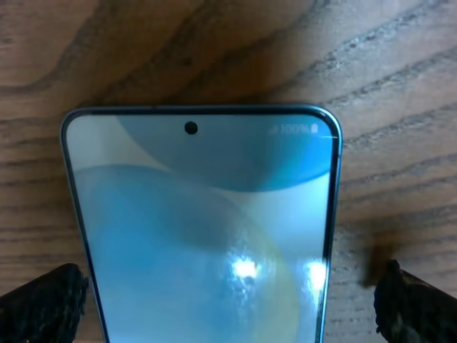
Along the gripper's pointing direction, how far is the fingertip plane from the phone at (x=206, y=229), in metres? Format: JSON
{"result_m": 0.005}

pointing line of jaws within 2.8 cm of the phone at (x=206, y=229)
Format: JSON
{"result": true}

